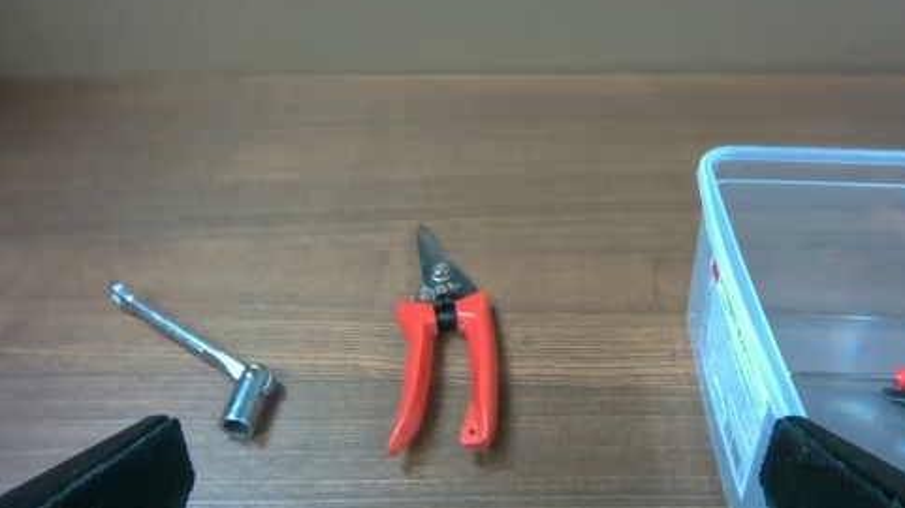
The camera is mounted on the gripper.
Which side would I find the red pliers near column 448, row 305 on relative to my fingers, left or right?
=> For the red pliers near column 448, row 305, it's left.
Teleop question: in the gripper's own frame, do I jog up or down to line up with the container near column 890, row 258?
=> In the gripper frame, pointing straight at the container near column 890, row 258 requires the gripper to move down.
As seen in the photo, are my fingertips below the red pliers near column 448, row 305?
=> Yes.
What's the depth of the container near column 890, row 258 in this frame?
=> The camera is 12.3 in from the container near column 890, row 258.
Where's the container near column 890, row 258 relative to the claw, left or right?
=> Looks like right.
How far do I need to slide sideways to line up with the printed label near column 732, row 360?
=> 3.5 in right, approximately.
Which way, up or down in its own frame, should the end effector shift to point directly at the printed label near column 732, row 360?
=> To aim directly at the printed label near column 732, row 360, the end effector must shift, in its own frame, down.
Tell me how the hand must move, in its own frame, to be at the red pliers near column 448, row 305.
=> In the end effector's own frame, reaching the red pliers near column 448, row 305 takes a move of 0.7 in left, 4.5 in down and 8.4 in forward.
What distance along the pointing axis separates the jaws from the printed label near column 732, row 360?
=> About 3.9 in along the axis.
